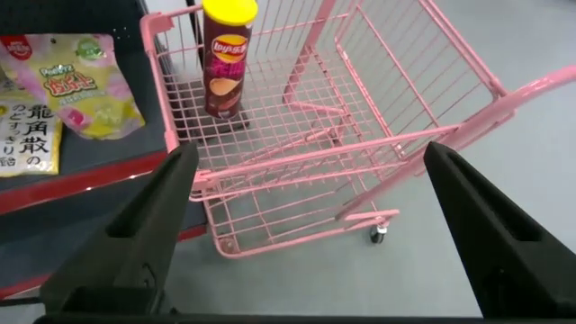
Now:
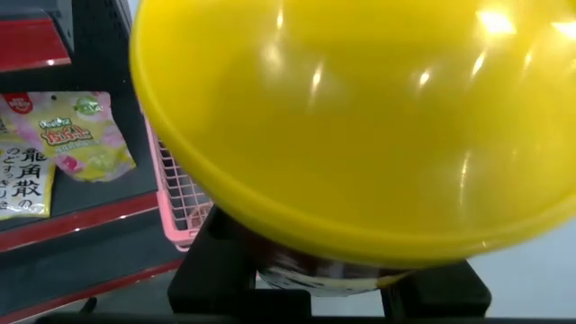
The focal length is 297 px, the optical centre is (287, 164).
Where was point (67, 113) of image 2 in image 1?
[69, 59]
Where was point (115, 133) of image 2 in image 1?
[121, 83]
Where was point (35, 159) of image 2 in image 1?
[41, 116]
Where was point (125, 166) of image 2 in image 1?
[134, 123]
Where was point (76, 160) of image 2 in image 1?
[83, 114]
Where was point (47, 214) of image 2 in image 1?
[56, 172]
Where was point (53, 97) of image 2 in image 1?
[53, 41]
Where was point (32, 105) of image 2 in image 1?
[32, 50]
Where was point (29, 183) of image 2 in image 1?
[36, 139]
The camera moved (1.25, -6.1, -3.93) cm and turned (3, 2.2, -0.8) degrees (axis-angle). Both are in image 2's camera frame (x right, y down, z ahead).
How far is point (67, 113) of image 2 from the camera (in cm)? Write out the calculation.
Same point in image 1: (69, 59)
Lens distortion: small
With the camera's turn undone = (69, 59) rotated by (-3, -2.2, 0.8) degrees = (56, 70)
Shift in y = 70 - 113 = -43 px
Pixels from centre = 70 - 164 = -94 px
Depth = (focal length × move down - pixels from centre × move ahead) / shift = (297 × (-6.1) - (-94) × (-3.93)) / (-43) = (-1811.7 - 369.42) / (-43) = -2181.12 / (-43) = 50.7 cm
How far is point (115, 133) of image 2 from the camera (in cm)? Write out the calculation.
Same point in image 1: (121, 83)
Lens distortion: small
With the camera's turn undone = (121, 83) rotated by (-3, -2.2, 0.8) degrees = (109, 95)
Shift in y = 95 - 133 = -38 px
Pixels from centre = 95 - 164 = -69 px
Depth = (focal length × move down - pixels from centre × move ahead) / shift = (297 × (-6.1) - (-69) × (-3.93)) / (-38) = (-1811.7 - 271.17) / (-38) = -2082.87 / (-38) = 54.8 cm
